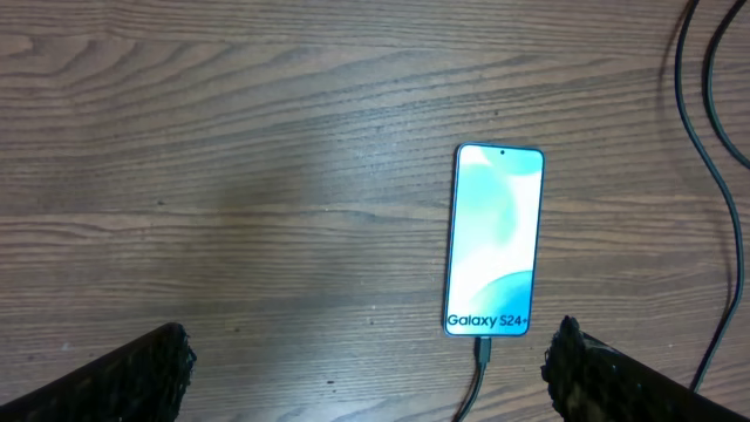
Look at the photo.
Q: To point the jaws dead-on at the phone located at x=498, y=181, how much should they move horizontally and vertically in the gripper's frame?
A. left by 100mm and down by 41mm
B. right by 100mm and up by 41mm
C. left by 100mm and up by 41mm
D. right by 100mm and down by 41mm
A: D. right by 100mm and down by 41mm
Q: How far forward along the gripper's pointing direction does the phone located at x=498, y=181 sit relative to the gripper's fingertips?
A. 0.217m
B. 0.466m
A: A. 0.217m
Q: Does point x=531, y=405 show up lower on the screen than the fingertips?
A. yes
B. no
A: A. yes
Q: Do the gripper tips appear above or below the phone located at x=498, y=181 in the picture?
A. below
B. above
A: A. below
